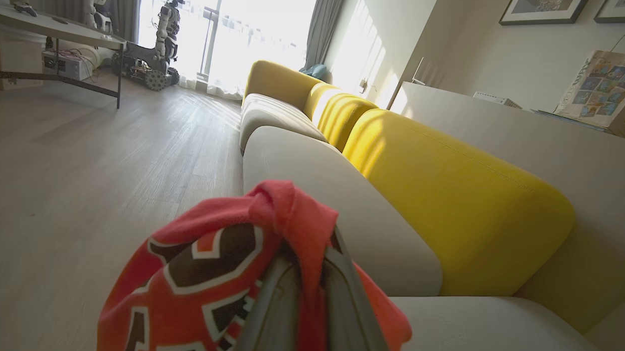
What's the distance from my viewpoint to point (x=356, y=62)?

Approx. 2.54 m

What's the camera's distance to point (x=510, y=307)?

Approx. 0.68 m

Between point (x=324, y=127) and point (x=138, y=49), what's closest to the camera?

Point (x=324, y=127)

